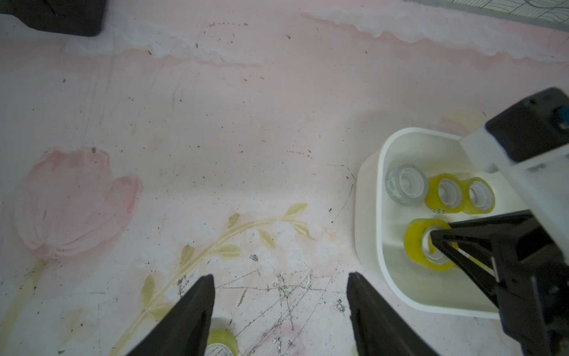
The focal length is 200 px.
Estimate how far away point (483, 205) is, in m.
0.27
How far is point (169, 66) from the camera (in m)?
0.25
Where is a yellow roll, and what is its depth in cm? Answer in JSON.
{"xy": [445, 200], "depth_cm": 26.1}
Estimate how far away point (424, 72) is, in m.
0.31
